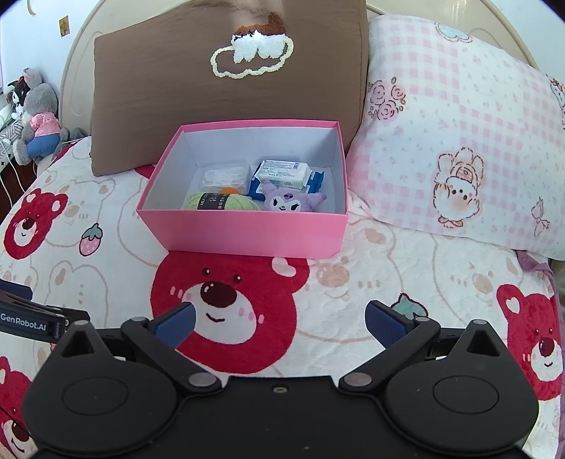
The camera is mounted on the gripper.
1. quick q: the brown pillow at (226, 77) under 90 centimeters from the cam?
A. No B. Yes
B
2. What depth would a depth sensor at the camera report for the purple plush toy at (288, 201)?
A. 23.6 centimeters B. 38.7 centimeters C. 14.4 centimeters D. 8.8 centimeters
B
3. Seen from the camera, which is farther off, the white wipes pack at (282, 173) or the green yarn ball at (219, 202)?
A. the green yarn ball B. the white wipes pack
B
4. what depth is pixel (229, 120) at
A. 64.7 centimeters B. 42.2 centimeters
B
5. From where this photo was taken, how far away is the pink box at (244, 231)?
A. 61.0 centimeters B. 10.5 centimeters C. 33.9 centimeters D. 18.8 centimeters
C
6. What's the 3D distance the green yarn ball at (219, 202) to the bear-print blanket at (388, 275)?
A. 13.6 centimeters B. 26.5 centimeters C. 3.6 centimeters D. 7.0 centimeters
B
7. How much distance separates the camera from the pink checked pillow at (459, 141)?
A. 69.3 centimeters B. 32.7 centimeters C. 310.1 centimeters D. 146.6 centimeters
B
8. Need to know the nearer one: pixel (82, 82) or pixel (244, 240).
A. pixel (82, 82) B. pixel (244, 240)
B
